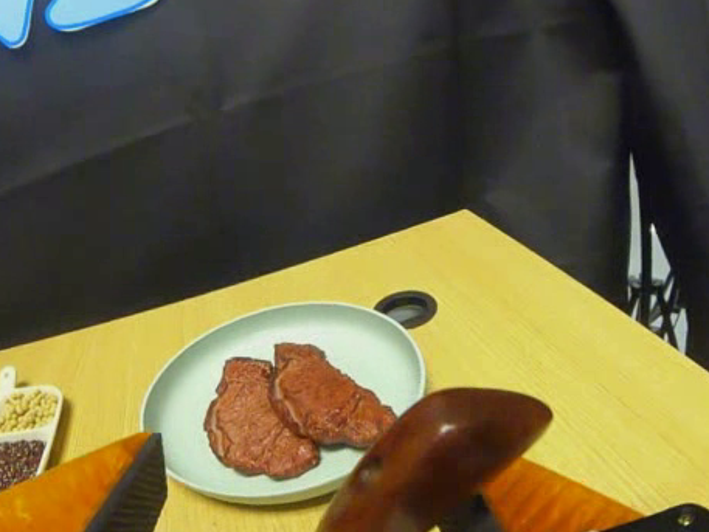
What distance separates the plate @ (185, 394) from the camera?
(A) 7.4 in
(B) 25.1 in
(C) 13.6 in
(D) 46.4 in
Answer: (C) 13.6 in
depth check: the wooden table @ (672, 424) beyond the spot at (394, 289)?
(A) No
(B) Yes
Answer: (A) No
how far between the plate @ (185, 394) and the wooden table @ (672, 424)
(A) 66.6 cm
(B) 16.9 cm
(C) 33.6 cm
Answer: (C) 33.6 cm
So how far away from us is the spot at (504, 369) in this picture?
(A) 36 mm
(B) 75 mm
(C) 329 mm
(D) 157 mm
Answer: (C) 329 mm
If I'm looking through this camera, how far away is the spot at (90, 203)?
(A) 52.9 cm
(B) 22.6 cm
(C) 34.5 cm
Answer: (A) 52.9 cm
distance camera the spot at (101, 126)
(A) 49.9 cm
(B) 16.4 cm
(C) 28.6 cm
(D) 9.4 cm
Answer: (A) 49.9 cm
